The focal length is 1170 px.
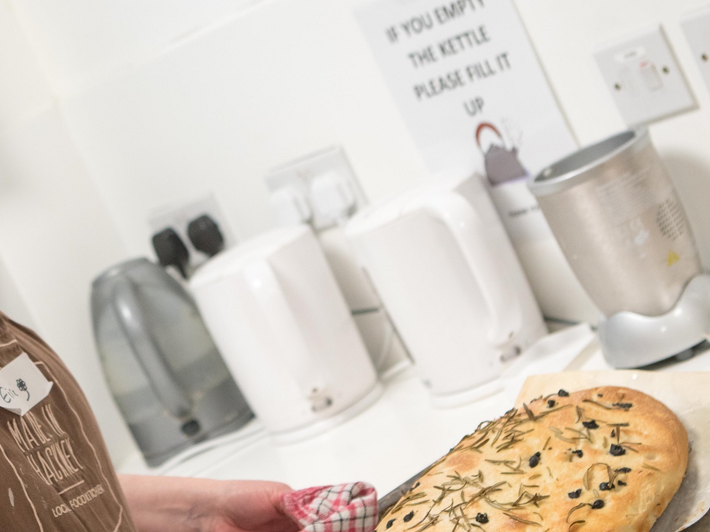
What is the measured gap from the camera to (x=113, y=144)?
74.7 inches

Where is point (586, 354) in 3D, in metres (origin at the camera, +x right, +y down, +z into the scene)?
(0.28, 0.11, 1.48)

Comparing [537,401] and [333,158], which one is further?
[333,158]

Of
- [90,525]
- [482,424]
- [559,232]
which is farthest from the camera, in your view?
[559,232]

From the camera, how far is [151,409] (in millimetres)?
1797

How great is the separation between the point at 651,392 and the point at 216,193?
89 cm

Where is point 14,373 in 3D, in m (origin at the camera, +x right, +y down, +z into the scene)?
(-0.31, 0.10, 1.03)

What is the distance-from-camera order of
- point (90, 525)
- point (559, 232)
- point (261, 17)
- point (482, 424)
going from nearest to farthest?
point (90, 525) → point (482, 424) → point (559, 232) → point (261, 17)

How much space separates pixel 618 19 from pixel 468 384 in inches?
18.8

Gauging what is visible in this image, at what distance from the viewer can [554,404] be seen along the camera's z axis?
1.11m

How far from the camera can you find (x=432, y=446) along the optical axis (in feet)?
4.64

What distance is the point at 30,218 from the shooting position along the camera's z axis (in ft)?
6.12

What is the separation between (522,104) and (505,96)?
0.02m

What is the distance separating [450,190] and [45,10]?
81cm

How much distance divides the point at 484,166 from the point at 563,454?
2.16ft

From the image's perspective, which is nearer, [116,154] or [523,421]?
[523,421]

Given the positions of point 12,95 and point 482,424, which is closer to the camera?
point 482,424

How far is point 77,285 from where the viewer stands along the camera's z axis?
6.28ft

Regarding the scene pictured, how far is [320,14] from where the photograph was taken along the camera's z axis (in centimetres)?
163

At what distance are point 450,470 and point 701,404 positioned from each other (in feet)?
0.76

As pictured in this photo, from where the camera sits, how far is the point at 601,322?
4.69ft

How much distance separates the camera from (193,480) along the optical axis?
1269 mm

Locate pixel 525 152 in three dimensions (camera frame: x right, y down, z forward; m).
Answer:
(0.22, -0.15, 1.55)
